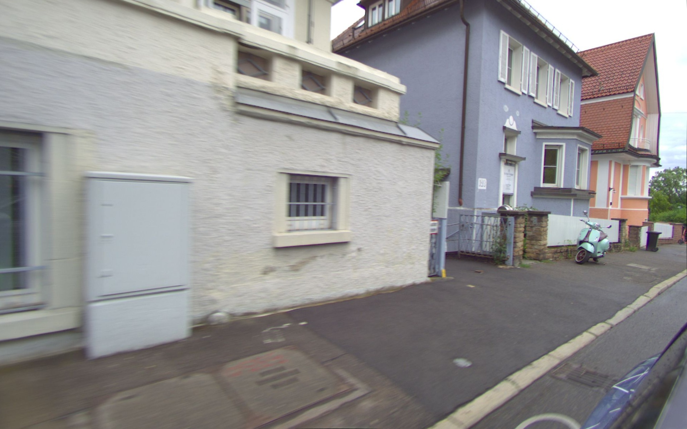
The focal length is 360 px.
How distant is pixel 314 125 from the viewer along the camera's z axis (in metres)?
4.40

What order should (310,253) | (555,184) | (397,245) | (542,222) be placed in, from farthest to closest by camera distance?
1. (555,184)
2. (542,222)
3. (397,245)
4. (310,253)

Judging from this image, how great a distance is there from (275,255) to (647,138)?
2706cm

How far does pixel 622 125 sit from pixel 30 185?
25892mm

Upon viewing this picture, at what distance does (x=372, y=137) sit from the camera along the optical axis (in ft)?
16.7

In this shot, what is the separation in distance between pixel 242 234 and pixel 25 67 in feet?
7.27

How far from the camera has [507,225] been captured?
8.55 metres

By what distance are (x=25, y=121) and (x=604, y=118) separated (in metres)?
26.1

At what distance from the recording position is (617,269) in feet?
30.9

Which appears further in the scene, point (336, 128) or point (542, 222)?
point (542, 222)

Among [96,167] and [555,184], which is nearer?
[96,167]

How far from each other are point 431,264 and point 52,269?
17.8 feet

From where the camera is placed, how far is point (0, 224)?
2.99 m

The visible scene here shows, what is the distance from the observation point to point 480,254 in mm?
9020

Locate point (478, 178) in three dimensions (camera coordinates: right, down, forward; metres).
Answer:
(4.31, -0.95, 10.94)

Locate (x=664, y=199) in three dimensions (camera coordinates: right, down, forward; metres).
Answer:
(63.66, -2.02, 69.51)

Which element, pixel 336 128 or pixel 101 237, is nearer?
pixel 101 237

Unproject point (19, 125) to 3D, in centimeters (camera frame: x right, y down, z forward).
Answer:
(-243, -62, 269)

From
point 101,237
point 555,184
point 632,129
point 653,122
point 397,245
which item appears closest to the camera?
point 101,237

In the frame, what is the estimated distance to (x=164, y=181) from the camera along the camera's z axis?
305 centimetres

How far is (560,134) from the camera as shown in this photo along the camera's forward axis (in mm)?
13410

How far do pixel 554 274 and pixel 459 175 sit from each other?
4.42 metres

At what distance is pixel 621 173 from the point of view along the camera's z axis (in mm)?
21492
